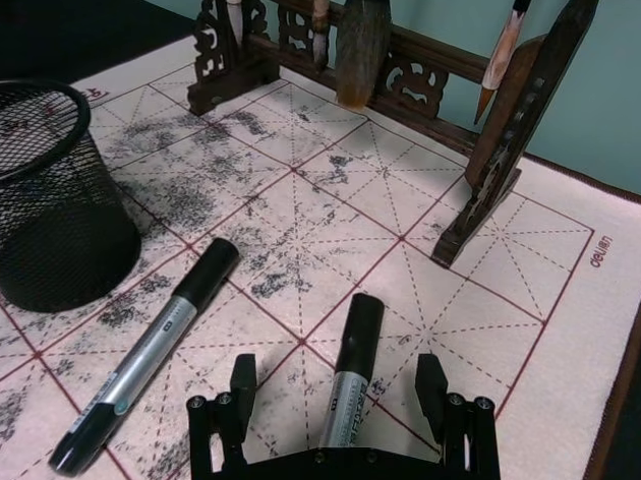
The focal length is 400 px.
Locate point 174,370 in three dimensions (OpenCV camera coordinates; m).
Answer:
(-0.078, 0.070, 0.212)

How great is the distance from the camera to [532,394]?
0.688 ft

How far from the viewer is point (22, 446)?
0.608 ft

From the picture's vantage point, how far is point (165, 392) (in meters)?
0.20

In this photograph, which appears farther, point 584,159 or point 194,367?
point 584,159

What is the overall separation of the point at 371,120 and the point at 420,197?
0.344 feet

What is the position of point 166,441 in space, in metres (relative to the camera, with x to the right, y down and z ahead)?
(-0.074, 0.097, 0.189)

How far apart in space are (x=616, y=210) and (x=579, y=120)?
0.07 m

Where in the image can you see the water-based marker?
(352, 388)

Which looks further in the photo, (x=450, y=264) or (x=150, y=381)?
(x=450, y=264)

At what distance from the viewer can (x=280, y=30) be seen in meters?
0.31

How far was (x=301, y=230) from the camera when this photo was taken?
0.914 feet

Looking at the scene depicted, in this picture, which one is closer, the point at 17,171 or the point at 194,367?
the point at 17,171

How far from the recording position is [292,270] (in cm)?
25.7

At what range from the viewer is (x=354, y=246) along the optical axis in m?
0.27

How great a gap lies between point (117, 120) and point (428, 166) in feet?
0.91

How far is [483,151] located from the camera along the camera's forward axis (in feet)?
0.78

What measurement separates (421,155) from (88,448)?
11.75 inches
